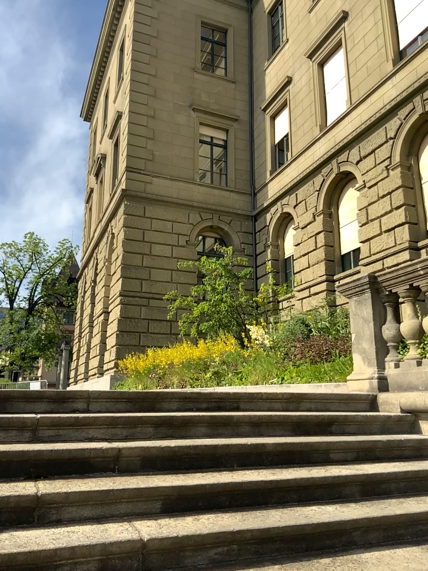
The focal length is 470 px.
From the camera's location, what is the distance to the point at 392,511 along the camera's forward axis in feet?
7.81

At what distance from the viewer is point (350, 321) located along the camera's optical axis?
15.5 feet

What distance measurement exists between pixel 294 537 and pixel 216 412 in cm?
113

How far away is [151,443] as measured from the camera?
2.64 meters

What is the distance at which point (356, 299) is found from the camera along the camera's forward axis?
182 inches

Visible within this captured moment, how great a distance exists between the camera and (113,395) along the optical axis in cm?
323

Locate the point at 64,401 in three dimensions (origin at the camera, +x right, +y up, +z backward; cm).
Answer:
(-96, -79, -306)

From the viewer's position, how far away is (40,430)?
8.81 ft

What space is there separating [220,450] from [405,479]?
3.68ft

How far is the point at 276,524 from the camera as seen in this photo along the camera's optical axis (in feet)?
7.11

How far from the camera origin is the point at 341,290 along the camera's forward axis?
482cm

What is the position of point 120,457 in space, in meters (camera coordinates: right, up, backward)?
(-0.50, -0.96, -2.55)

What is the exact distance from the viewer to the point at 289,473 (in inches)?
106

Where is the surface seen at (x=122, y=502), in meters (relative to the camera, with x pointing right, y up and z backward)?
(-0.42, -1.03, -2.19)

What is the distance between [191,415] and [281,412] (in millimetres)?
702

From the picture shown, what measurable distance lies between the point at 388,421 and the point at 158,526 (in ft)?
7.22
